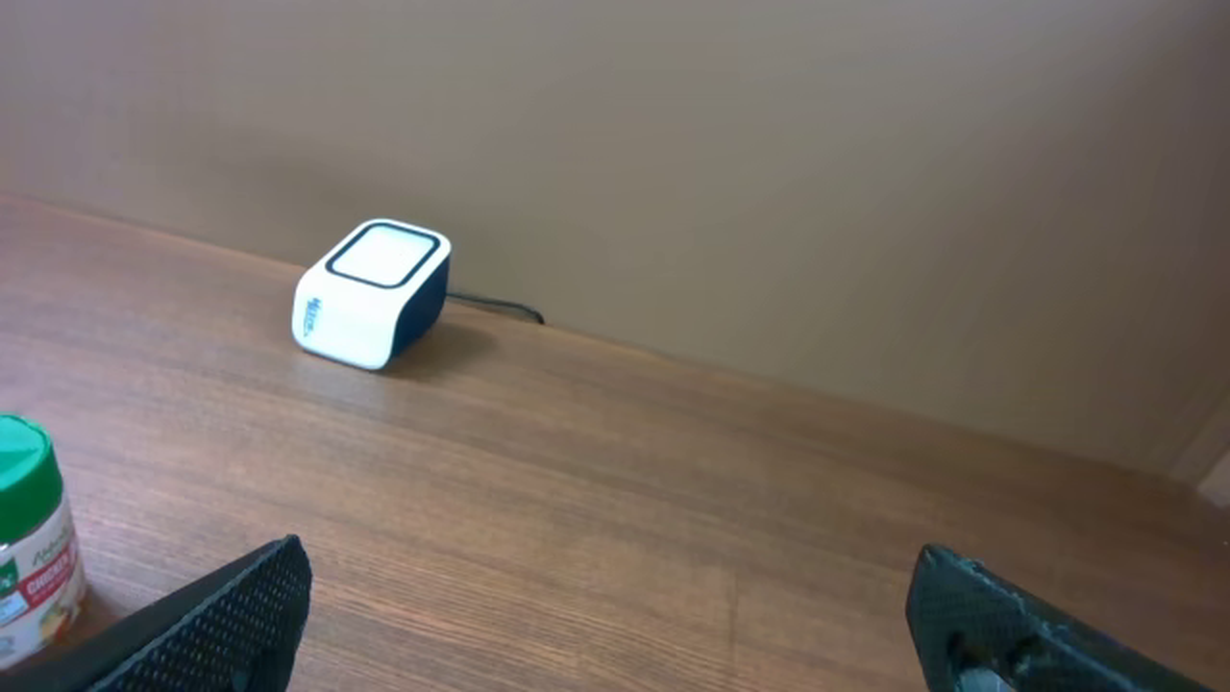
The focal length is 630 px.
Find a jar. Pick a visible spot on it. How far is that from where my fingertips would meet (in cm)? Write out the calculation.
Where the fingertips would meet: pixel (608, 572), depth ≈ 9.5 cm
Jar: pixel (41, 556), depth ≈ 24.1 cm
Ahead = object depth − fingertip depth = 24.1 − 9.5 = 14.6 cm
Right of the fingertips ≈ -22.1 cm
Down from the fingertips ≈ 4.8 cm
Straight-line distance = √(ahead² + right² + down²) = √(14.6² + (-22.1)² + 4.8²) = 26.9 cm
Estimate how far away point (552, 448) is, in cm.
45.5
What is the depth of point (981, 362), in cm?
60.5
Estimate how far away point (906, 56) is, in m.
0.507
